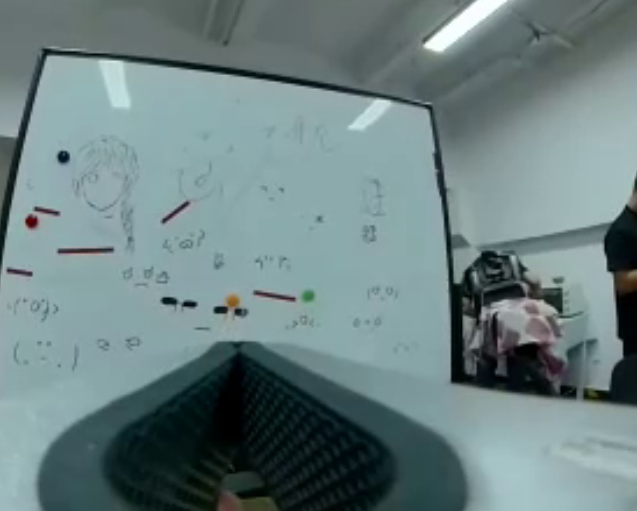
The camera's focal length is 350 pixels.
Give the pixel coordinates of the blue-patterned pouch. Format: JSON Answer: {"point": null}
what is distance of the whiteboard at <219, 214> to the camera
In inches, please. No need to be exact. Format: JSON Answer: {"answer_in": 32}
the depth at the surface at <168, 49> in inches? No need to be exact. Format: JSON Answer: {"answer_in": 107}
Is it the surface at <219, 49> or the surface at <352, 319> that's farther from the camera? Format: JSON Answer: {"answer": "surface at <219, 49>"}
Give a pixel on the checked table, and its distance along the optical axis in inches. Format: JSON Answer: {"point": null, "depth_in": null}
